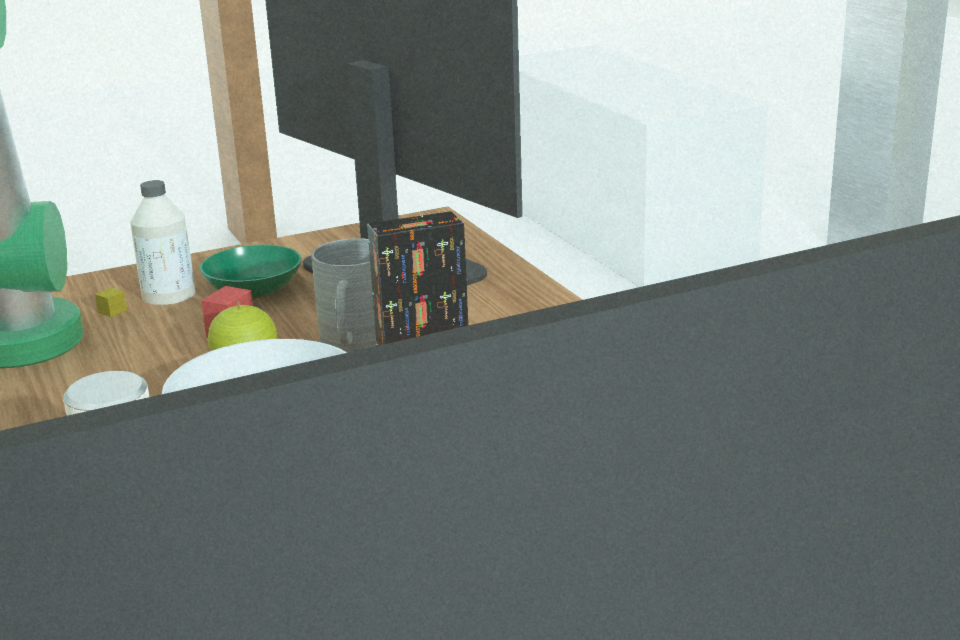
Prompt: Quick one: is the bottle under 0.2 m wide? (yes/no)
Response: Yes.

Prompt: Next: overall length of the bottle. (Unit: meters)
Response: 0.16 m.

